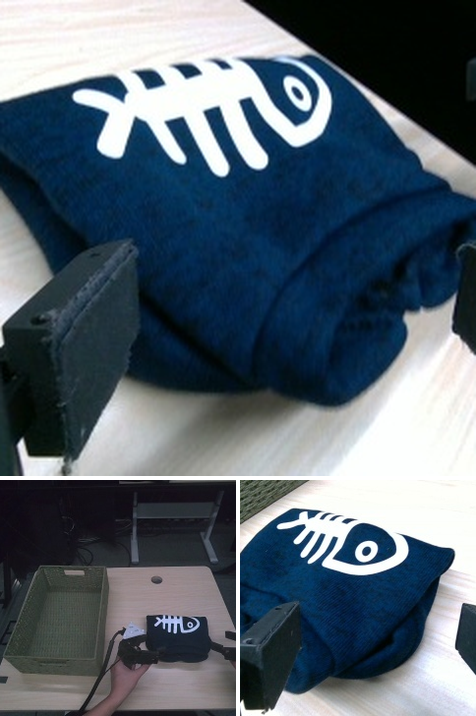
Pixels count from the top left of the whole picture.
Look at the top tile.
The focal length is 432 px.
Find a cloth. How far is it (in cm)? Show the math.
Position in the image: (237, 217)
Endpoints: (77, 81), (390, 362)
Span in the image = √((390 − 77)² + (362 − 81)²) = 421 px
Physical span ≈ 16.1 cm
Distance = focal length × physical span / span in the image = 432 × 16.1 / 421 = 16.5 cm
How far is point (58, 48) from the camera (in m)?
0.269
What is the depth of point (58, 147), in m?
0.145
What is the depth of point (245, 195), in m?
0.187
